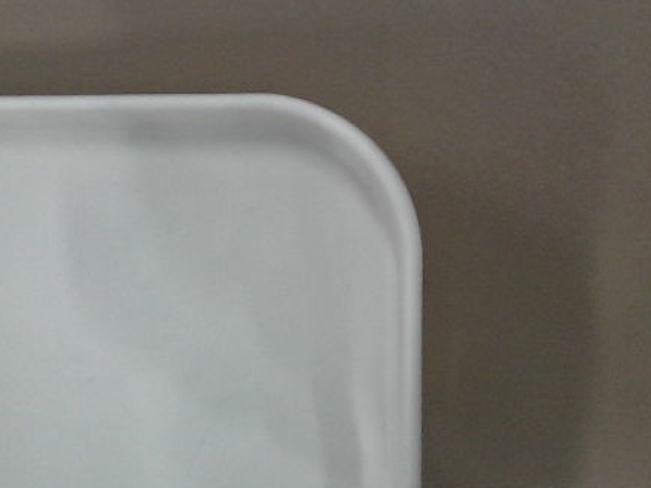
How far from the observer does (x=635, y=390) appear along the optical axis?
0.167 m

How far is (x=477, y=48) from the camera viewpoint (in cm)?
15.7

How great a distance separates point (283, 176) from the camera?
6.81 inches

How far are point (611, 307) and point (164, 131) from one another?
11.9 centimetres

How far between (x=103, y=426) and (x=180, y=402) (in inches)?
0.94

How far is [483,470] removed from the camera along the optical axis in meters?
0.183

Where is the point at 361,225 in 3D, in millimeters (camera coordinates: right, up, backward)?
(9, 5, -170)

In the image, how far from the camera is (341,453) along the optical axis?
0.584ft

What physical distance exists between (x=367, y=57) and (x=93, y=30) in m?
0.076

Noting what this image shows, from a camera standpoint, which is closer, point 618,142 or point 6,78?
point 618,142

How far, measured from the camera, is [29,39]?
0.620 ft

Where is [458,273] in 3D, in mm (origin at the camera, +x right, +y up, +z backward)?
(33, -7, -171)

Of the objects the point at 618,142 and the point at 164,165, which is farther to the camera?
the point at 164,165

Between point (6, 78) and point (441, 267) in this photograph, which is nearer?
point (441, 267)

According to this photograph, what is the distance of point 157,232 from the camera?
18.2 centimetres

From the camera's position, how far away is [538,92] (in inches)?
6.15

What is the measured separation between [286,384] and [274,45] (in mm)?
86

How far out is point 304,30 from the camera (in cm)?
16.7

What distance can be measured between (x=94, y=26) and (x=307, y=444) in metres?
0.124

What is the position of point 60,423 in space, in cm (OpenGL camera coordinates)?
(-7.3, -4.9, -19.4)

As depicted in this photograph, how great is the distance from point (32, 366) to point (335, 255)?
0.092 metres
